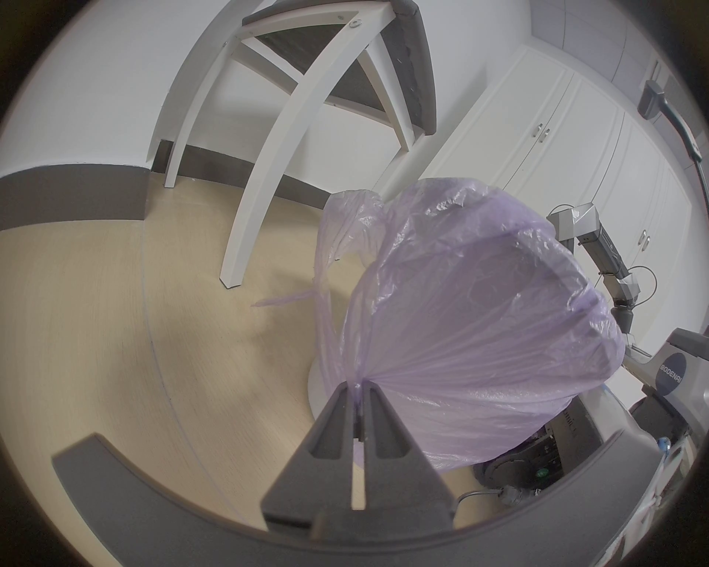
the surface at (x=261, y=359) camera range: 20.4 centimetres.
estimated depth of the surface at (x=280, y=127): 15.5 centimetres.
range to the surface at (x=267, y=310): 26.6 centimetres.
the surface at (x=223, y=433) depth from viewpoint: 12.1 centimetres.
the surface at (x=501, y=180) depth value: 72.1 centimetres.
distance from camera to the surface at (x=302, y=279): 38.1 centimetres.
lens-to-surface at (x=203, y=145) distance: 37.7 centimetres.
